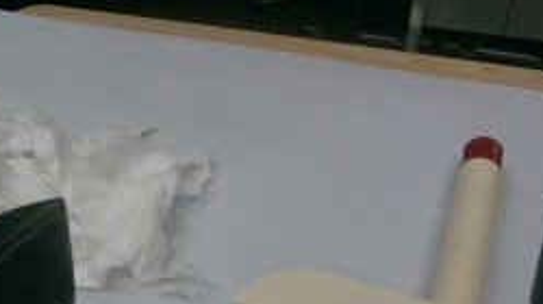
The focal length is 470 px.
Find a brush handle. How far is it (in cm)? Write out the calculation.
Position in the image: (463, 250)
Endpoints: (449, 219), (491, 228)
Span in pixels = √((491 − 449)² + (228 − 219)²) = 43 px
Actual span ≈ 2.0 cm
Distance from the camera = focal length × actual span / span in pixels = 470 × 2.0 / 43 = 21.9 cm
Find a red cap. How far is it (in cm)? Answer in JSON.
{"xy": [483, 148], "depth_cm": 26.8}
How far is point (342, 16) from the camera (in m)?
1.829
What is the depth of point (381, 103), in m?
0.366
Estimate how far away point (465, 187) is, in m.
0.250
